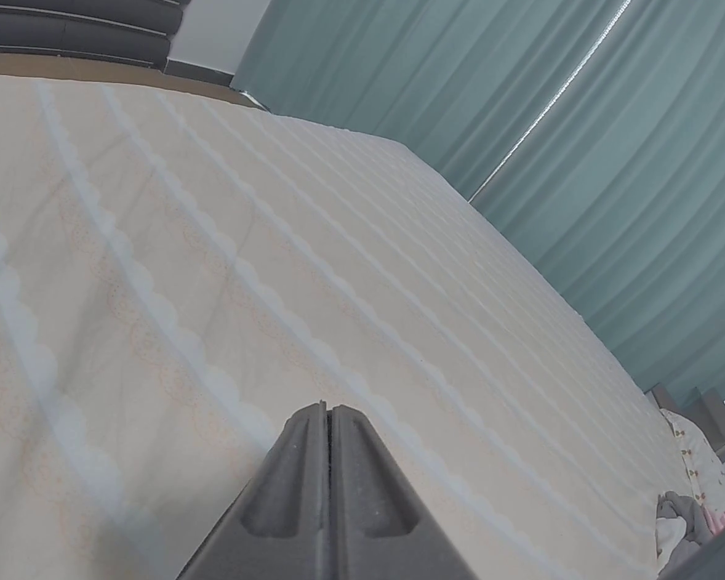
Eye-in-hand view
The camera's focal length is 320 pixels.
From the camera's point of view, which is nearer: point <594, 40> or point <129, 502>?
point <129, 502>
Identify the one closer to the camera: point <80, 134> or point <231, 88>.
point <80, 134>
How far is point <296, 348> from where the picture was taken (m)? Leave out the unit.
0.216
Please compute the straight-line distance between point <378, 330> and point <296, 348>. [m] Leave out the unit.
0.092
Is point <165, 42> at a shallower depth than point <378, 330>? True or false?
False.
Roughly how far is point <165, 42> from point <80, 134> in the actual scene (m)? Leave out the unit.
1.718
